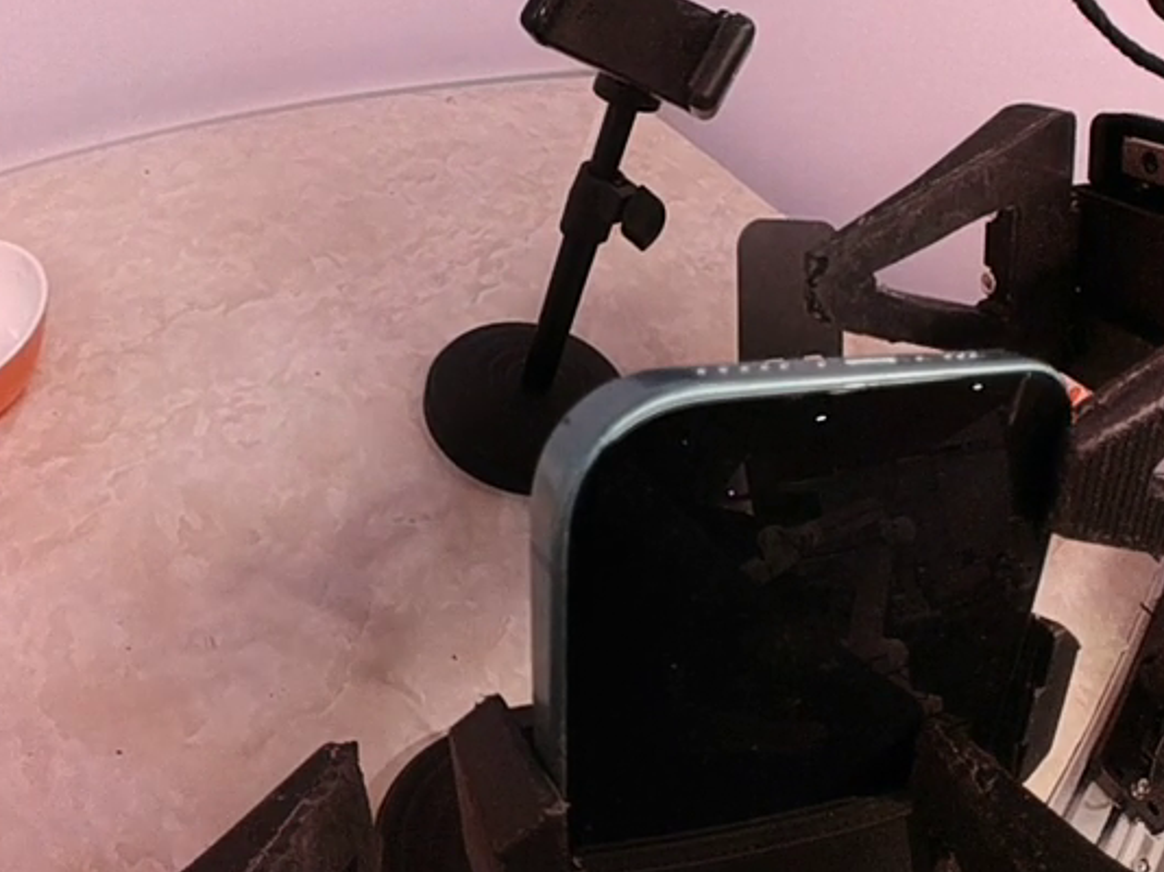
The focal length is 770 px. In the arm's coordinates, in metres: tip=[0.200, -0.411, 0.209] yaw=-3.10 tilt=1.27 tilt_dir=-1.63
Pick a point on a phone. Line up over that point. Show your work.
Phone: pixel (792, 552)
Where the gripper would land: (641, 783)
Offset right in the picture ≈ 0.002 m
Offset up in the picture ≈ 0.010 m
Picture right, in the arm's axes = (cos(yaw), sin(yaw)) = (cos(-3.10), sin(-3.10)) = (-0.999, -0.042)
Picture up, in the arm's axes = (-sin(yaw), cos(yaw)) = (0.042, -0.999)
Move = offset right × picture right + offset up × picture up = 0.002 × (-0.999, -0.042) + 0.010 × (0.042, -0.999) = (-0.002, -0.010) m
New position = tip + move = (0.200, -0.411) + (-0.002, -0.010) = (0.198, -0.421) m
Length of the move = √((-0.002)² + (-0.010)²) = 0.010 m
Lined up before moving (within 0.02 m)? 0.010 < 0.02, so yes
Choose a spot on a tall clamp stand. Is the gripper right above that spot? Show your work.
Tall clamp stand: pixel (502, 384)
Where the gripper would land: (641, 783)
Offset right in the picture ≈ -0.012 m
Offset up in the picture ≈ 0.263 m
Picture right, in the arm's axes = (cos(yaw), sin(yaw)) = (cos(-3.10), sin(-3.10)) = (-0.999, -0.042)
Picture up, in the arm's axes = (-sin(yaw), cos(yaw)) = (0.042, -0.999)
Move = offset right × picture right + offset up × picture up = -0.012 × (-0.999, -0.042) + 0.263 × (0.042, -0.999) = (0.023, -0.262) m
New position = tip + move = (0.200, -0.411) + (0.023, -0.262) = (0.223, -0.673) m
Length of the move = √(0.023² + (-0.262)²) = 0.263 m
Lined up (within 0.02 m)? 0.263 ≥ 0.02, so no
